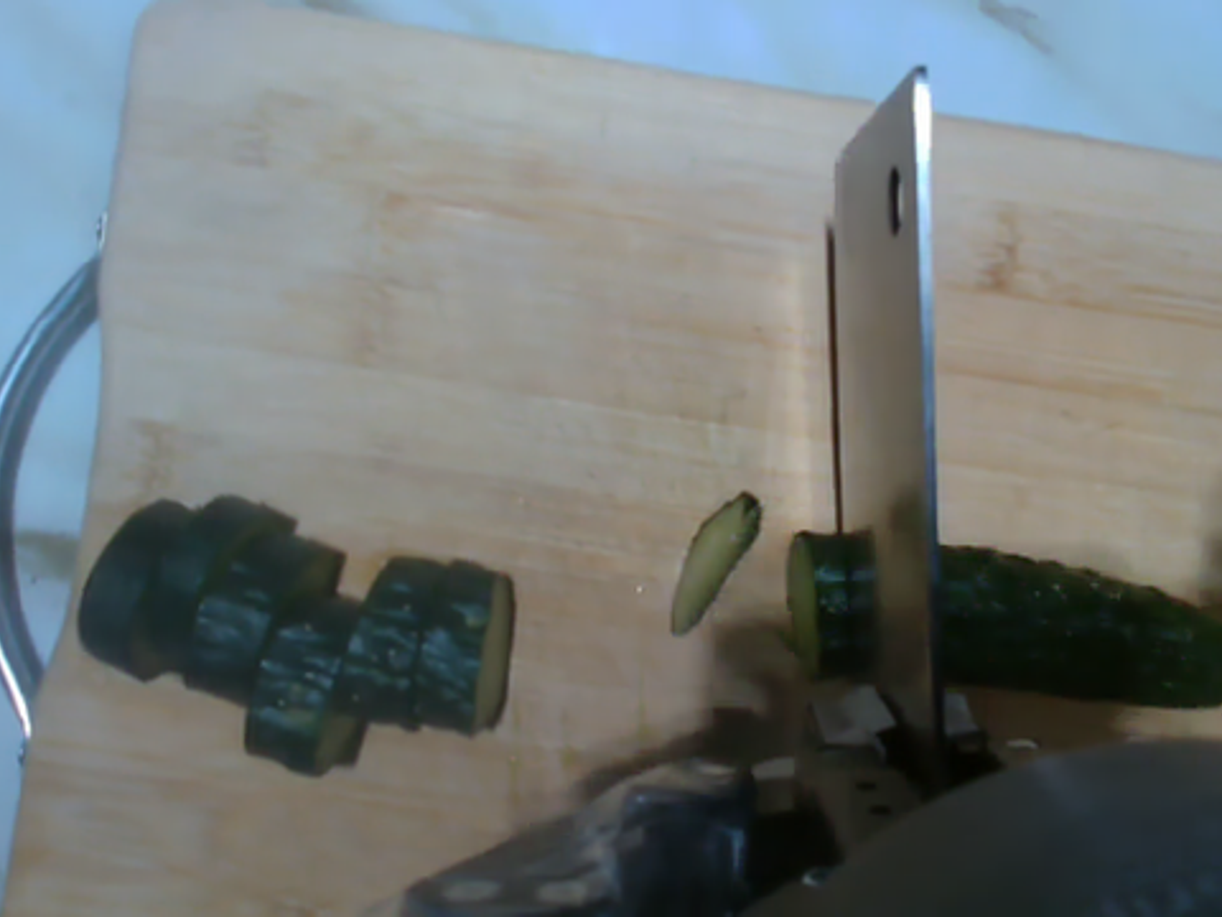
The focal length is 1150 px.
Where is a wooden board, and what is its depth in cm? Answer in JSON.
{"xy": [492, 281], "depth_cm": 26.4}
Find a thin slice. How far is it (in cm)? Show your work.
Pixel: (714, 561)
Opposite edges: (670, 615), (754, 494)
Apparent size = √((754 − 670)² + (615 − 494)²) = 147 px
Actual size ≈ 3.4 cm
Depth = focal length × actual size ÷ apparent size = 1150 × 3.4 ÷ 147 = 26.6 cm
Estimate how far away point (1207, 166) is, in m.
0.268
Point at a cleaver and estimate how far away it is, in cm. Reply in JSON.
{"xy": [879, 383], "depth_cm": 17.7}
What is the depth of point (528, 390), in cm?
26.5
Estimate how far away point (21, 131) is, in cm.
28.1
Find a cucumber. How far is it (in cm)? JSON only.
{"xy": [1057, 625], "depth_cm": 22.5}
